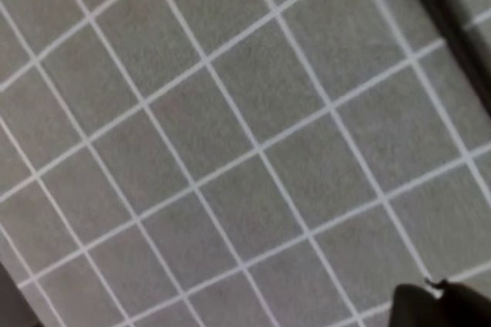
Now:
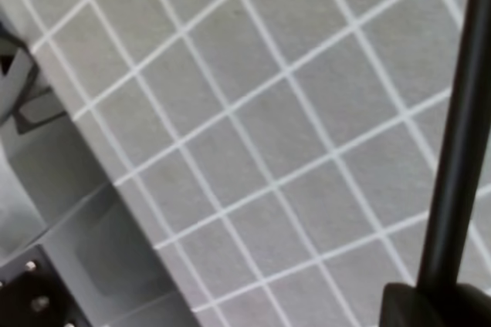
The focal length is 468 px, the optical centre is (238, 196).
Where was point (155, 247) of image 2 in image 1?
out of view
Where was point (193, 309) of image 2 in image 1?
out of view
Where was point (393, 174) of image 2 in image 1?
[146, 34]
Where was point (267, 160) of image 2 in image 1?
[24, 30]
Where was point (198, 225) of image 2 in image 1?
out of view
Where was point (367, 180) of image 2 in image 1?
[123, 44]
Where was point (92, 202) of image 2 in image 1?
out of view
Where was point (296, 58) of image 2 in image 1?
out of view
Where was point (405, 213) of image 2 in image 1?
[163, 78]
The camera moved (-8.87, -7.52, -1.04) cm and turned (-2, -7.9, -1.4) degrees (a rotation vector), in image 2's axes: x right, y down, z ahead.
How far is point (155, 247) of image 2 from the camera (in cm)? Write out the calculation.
Same point in image 1: out of view, so can't triangulate
Estimated depth ≈ 31.0 cm
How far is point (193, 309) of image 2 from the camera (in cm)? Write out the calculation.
Same point in image 1: out of view, so can't triangulate
Estimated depth ≈ 31.4 cm
